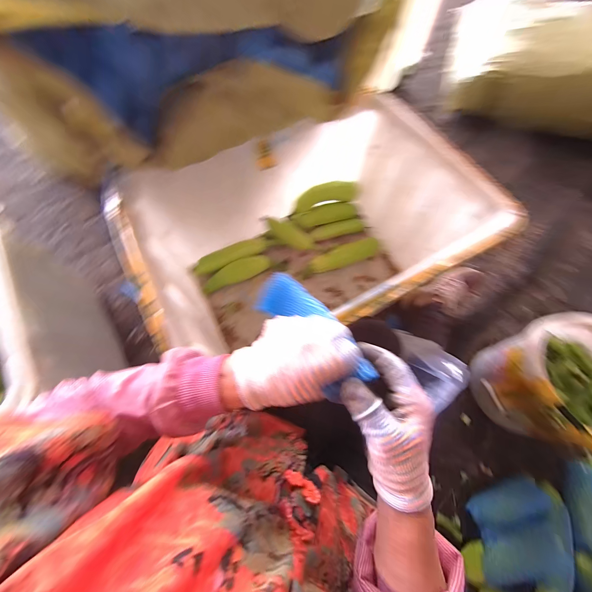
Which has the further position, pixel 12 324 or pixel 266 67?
pixel 266 67

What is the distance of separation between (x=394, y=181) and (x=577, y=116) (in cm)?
118.0

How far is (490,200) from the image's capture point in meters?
0.520

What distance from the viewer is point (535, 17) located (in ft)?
3.800

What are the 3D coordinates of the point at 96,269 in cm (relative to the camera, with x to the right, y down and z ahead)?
(-64.6, -8.5, 81.1)

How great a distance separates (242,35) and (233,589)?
654 millimetres

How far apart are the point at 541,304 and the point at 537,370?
451 millimetres

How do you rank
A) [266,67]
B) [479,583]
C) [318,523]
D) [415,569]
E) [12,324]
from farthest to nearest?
[479,583] → [266,67] → [12,324] → [318,523] → [415,569]

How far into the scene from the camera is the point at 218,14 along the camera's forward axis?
0.369 meters

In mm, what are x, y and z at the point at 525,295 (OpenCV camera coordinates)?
(777, -1, 848)

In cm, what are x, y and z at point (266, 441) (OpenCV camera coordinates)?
(-4.2, 20.4, 35.1)

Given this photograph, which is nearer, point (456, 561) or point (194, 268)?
point (456, 561)

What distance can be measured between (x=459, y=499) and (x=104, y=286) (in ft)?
3.680

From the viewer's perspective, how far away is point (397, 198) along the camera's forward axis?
729 mm

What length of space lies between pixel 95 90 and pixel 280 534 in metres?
0.622

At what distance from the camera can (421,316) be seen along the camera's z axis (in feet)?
2.202

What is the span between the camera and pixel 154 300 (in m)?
0.391

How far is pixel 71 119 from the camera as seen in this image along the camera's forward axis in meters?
0.329

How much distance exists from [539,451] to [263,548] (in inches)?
30.45

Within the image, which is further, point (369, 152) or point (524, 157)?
point (524, 157)

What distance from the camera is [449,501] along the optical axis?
1.952 ft

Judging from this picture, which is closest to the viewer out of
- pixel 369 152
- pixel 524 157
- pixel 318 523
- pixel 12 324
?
pixel 318 523

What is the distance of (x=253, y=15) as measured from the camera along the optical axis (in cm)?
39.4
